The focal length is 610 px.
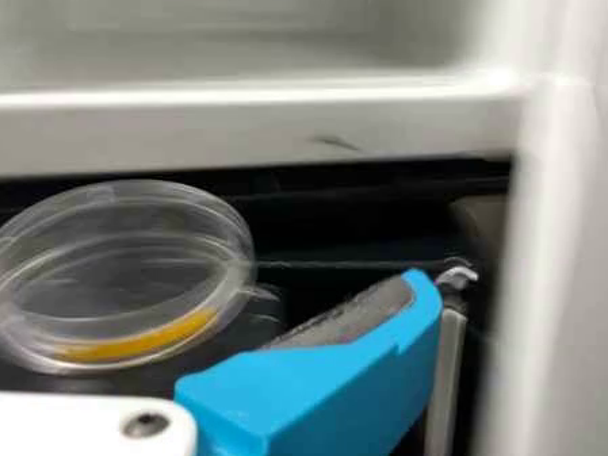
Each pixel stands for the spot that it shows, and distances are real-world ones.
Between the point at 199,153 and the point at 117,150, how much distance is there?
0.120ft

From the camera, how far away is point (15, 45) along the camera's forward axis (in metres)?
0.35

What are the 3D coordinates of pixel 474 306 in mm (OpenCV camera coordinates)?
(83, 38, 293)

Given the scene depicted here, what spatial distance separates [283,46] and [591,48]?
0.32m

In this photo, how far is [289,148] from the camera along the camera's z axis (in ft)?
0.97

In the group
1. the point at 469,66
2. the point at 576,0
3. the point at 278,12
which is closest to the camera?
the point at 576,0

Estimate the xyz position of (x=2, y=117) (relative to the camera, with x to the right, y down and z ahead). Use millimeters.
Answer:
(-128, -47, 266)

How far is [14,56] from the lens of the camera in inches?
13.41

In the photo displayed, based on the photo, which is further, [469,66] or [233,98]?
[469,66]

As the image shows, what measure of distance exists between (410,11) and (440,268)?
0.26 m

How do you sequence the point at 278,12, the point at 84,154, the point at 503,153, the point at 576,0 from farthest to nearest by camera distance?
the point at 278,12 > the point at 503,153 > the point at 84,154 > the point at 576,0

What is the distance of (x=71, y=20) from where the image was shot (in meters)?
0.50

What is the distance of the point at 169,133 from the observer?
0.924 feet

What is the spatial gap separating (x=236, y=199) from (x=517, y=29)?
171 millimetres

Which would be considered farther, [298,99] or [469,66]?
[469,66]

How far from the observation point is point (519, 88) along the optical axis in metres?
0.31

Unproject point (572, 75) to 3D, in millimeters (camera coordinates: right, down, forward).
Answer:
(114, -65, 253)

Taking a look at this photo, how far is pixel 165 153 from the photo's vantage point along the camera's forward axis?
0.28 m

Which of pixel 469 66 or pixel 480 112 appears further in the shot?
pixel 469 66

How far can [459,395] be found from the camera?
31.8 centimetres

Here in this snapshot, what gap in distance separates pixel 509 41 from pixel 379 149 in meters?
0.10

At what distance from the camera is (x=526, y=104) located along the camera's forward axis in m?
0.31

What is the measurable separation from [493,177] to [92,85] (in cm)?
20.4
